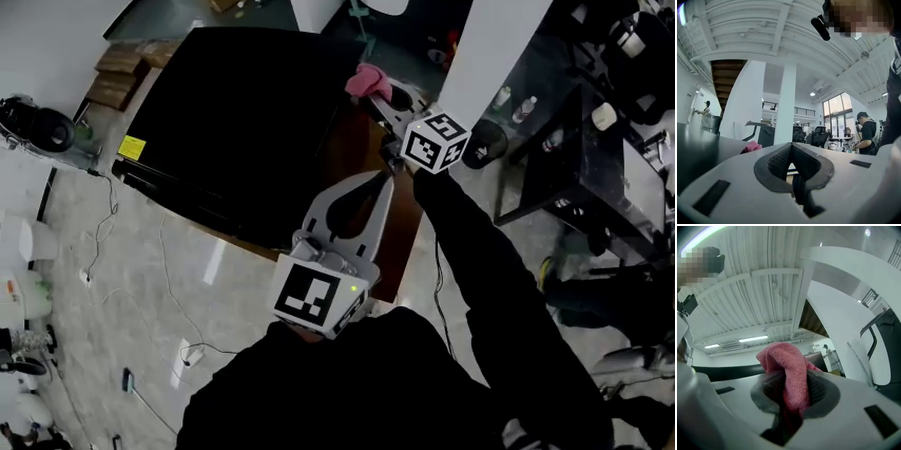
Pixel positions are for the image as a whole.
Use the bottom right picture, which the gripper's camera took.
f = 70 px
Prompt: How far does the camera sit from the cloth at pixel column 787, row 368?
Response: 8.3 cm.

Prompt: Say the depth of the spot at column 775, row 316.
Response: 226.9 cm.

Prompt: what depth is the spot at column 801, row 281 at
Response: 115.7 cm.

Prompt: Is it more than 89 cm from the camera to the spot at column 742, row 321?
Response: Yes.

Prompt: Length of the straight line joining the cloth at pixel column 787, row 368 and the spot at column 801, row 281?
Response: 168.6 cm.

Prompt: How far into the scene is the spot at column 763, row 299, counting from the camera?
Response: 162.6 cm.

